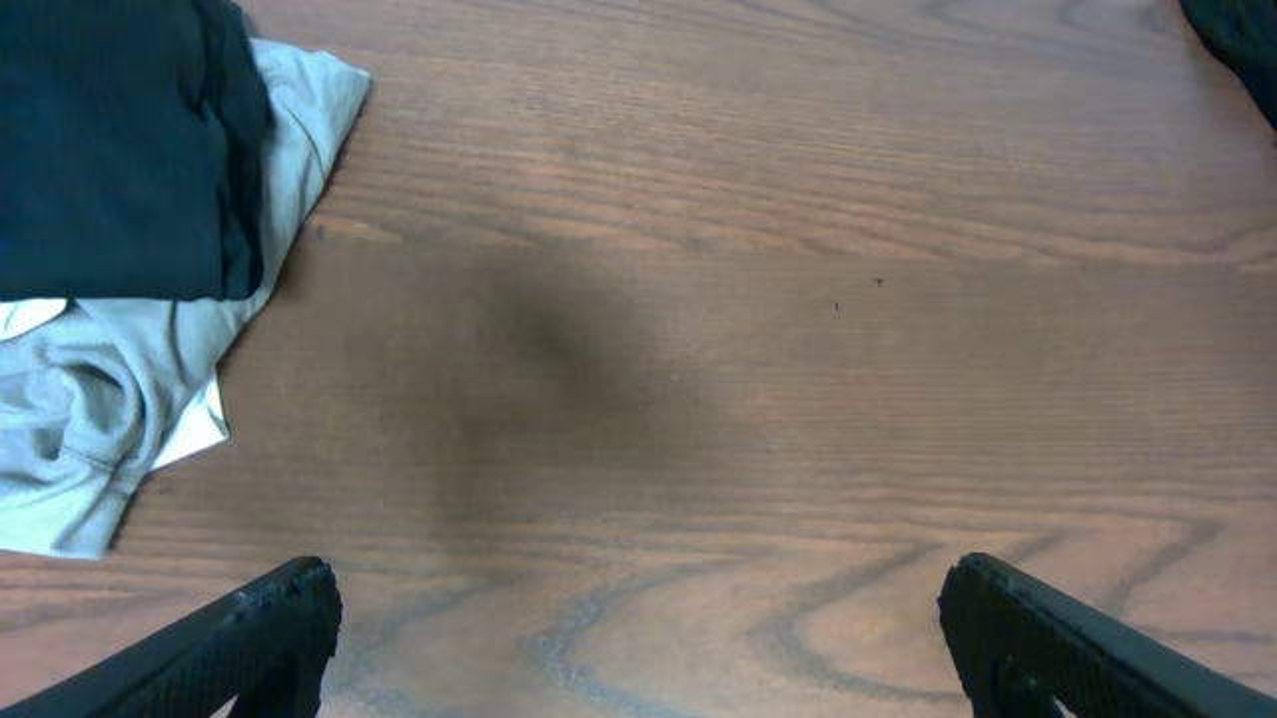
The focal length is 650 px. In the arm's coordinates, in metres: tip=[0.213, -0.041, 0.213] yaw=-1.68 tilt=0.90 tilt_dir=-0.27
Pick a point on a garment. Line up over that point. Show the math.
Garment: pixel (108, 367)
Spot straight below the gripper: (540, 632)
Error right in the picture ≈ -0.182 m
Error up in the picture ≈ 0.095 m
Picture right, in the arm's axes = (cos(yaw), sin(yaw)) = (cos(-1.68), sin(-1.68)) = (-0.109, -0.994)
Picture up, in the arm's axes = (-sin(yaw), cos(yaw)) = (0.994, -0.109)
Move = error right × picture right + error up × picture up = -0.182 × (-0.109, -0.994) + 0.095 × (0.994, -0.109) = (0.114, 0.171) m
Target = tip + move = (0.213, -0.041) + (0.114, 0.171) = (0.327, 0.130) m
Distance to move = √(0.114² + 0.171²) = 0.206 m
Lined up before moving (within 0.02 m)? 0.206 ≥ 0.02, so no
